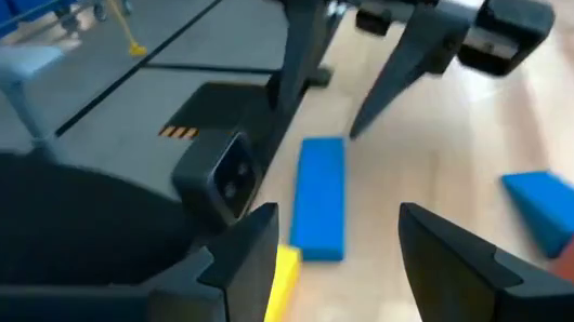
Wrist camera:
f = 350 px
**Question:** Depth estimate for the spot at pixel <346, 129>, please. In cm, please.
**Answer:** Looks like 27 cm.

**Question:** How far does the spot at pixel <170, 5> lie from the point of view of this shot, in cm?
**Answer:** The depth is 306 cm.

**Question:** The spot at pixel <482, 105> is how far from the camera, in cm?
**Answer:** I'd say 27 cm.

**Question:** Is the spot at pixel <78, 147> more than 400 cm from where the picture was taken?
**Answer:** no

